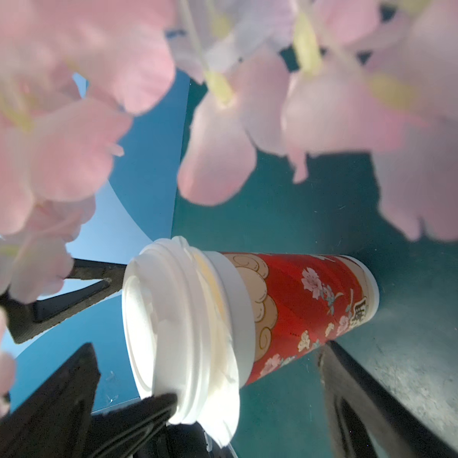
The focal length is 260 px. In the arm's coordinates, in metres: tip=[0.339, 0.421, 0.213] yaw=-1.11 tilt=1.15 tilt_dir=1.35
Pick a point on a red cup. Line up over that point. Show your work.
Red cup: at (304, 308)
Going straight down, the gripper lands at: (428, 315)
Offset right in the picture ≈ -0.026 m
Offset up in the picture ≈ 0.009 m
Picture right, in the arm's axes = (cos(yaw), sin(yaw)) = (cos(-1.11), sin(-1.11)) = (0.445, -0.896)
Picture up, in the arm's axes = (-sin(yaw), cos(yaw)) = (0.896, 0.445)
Move = offset right × picture right + offset up × picture up = -0.026 × (0.445, -0.896) + 0.009 × (0.896, 0.445) = (-0.004, 0.027) m
New position = tip + move = (0.339, 0.421) + (-0.004, 0.027) = (0.335, 0.448) m
Distance to move = √((-0.004)² + 0.027²) = 0.027 m
Already lined up (within 0.02 m)? 0.027 ≥ 0.02, so no
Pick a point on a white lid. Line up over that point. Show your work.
White lid: at (152, 316)
Going straight down, the gripper lands at: (428, 315)
Offset right in the picture ≈ -0.038 m
Offset up in the picture ≈ 0.011 m
Picture right, in the arm's axes = (cos(yaw), sin(yaw)) = (cos(-1.11), sin(-1.11)) = (0.445, -0.896)
Picture up, in the arm's axes = (-sin(yaw), cos(yaw)) = (0.896, 0.445)
Move = offset right × picture right + offset up × picture up = -0.038 × (0.445, -0.896) + 0.011 × (0.896, 0.445) = (-0.007, 0.039) m
New position = tip + move = (0.339, 0.421) + (-0.007, 0.039) = (0.332, 0.460) m
Distance to move = √((-0.007)² + 0.039²) = 0.040 m
Already lined up (within 0.02 m)? 0.040 ≥ 0.02, so no
